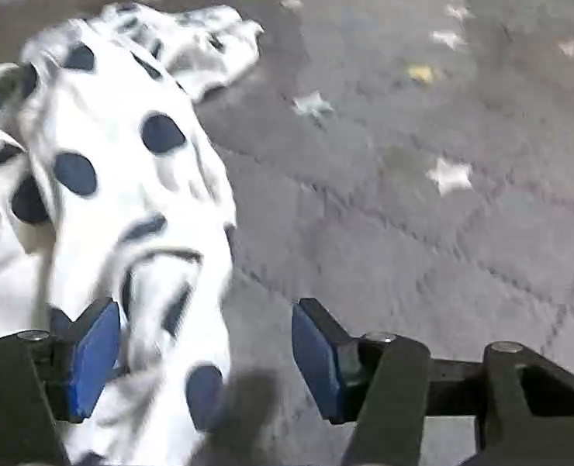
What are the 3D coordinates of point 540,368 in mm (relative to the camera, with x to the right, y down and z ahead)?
(41, 22, 84)

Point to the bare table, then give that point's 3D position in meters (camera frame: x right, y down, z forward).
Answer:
(516, 193), at (0.100, -0.015, 0.236)

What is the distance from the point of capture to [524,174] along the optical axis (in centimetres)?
24.5

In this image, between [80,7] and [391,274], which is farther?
[80,7]

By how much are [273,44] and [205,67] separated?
0.237 ft

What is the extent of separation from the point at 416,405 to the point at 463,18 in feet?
1.242

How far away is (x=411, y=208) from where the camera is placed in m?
0.236

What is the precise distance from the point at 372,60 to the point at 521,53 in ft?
0.329

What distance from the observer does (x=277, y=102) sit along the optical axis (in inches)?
12.41

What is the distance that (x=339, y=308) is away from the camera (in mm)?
198

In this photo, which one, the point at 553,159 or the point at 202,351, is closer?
the point at 202,351

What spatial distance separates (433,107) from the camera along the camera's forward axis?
0.971ft

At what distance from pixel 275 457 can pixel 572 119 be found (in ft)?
0.751

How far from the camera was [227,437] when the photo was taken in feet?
0.509

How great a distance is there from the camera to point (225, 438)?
0.508 feet

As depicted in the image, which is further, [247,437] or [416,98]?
[416,98]

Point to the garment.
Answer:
(66, 193)

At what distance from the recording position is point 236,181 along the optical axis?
26.0cm

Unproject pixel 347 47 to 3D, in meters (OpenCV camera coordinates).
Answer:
(0.042, -0.121, 0.366)
